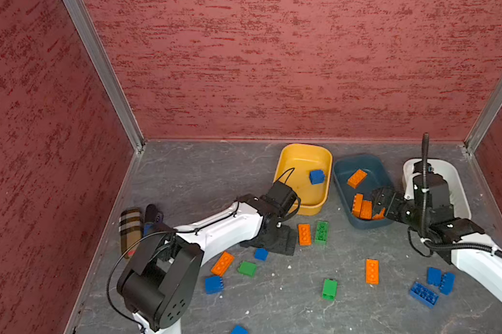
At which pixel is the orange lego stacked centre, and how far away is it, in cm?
(358, 198), 104.8 cm
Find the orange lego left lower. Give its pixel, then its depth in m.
(223, 263), 0.939 m
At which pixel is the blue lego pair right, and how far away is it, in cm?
(445, 281), 89.7 cm
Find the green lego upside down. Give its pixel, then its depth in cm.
(322, 227), 100.3 cm
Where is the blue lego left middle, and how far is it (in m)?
(213, 284), 0.889 m
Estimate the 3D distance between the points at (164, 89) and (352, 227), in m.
0.724
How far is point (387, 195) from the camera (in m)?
0.800
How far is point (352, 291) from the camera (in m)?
0.903
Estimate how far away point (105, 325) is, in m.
0.845
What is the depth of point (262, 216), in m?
0.659
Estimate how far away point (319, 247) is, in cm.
98.0
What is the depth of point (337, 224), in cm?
102.5
